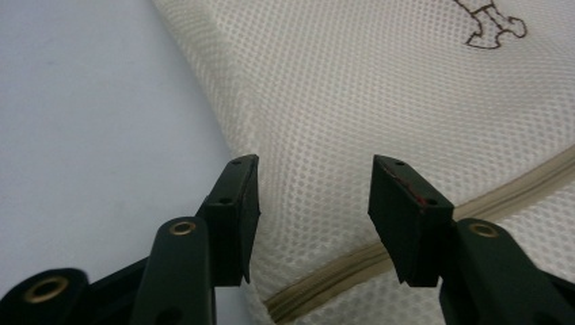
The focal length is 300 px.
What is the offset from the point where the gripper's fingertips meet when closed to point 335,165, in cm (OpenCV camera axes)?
(1.4, -0.6, 3.4)

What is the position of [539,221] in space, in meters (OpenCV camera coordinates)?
(0.106, 0.025, 0.123)

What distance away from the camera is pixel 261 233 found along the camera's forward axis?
0.387 feet

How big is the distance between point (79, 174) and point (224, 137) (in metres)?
0.074

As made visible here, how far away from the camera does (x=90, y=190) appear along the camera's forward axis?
0.464 feet

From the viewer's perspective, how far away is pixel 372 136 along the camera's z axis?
6.22 inches

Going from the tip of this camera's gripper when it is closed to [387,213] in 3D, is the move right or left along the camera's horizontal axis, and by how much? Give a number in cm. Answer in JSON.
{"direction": "right", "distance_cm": 2.1}

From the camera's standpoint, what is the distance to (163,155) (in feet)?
0.496

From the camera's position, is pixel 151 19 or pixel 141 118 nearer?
pixel 141 118

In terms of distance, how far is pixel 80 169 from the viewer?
0.147 m

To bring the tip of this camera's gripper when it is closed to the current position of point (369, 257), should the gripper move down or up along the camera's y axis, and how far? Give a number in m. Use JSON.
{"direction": "down", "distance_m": 0.028}

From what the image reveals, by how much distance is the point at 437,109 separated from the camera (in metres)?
0.167

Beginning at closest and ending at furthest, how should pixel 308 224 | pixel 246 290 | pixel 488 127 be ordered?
pixel 246 290, pixel 308 224, pixel 488 127

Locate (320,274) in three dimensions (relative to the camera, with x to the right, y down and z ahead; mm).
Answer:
(12, 41, 108)

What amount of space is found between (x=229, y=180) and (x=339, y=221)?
6.0cm

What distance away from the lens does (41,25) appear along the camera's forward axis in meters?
0.214

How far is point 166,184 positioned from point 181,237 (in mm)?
82

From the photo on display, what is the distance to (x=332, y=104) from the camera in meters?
0.168

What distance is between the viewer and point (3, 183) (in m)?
0.144

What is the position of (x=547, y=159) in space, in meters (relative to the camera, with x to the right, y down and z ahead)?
(0.125, -0.002, 0.141)

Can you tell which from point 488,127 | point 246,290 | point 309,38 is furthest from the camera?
point 309,38

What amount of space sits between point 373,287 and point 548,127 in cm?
12.8

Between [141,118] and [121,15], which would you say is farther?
[121,15]

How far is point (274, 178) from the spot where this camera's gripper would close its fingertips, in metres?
0.030

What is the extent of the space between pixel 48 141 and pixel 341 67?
171 millimetres

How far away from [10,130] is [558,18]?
1.137 feet

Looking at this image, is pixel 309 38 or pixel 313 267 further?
pixel 309 38
